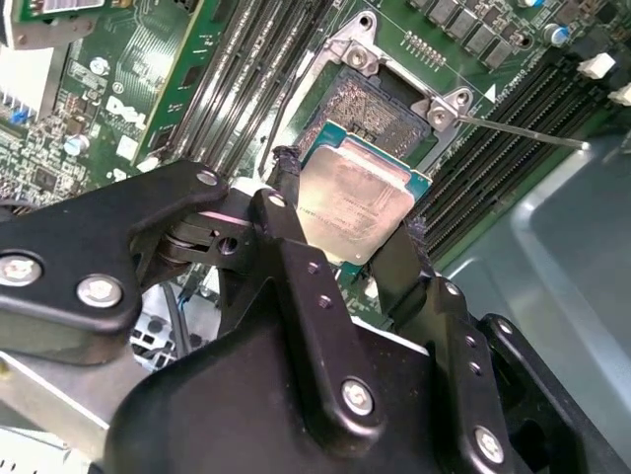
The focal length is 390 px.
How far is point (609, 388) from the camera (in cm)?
12.8
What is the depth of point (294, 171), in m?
0.136
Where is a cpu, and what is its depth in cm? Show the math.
Location: (358, 193)
Opposite edges: (301, 169), (396, 226)
Apparent size = √((396 - 301)² + (226 - 169)²) = 111 px
Real size ≈ 4.2 cm
Depth = focal length × real size / apparent size = 390 × 4.2 / 111 = 14.8 cm
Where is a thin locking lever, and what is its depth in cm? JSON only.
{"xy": [519, 130], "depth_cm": 14.0}
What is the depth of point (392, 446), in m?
0.065
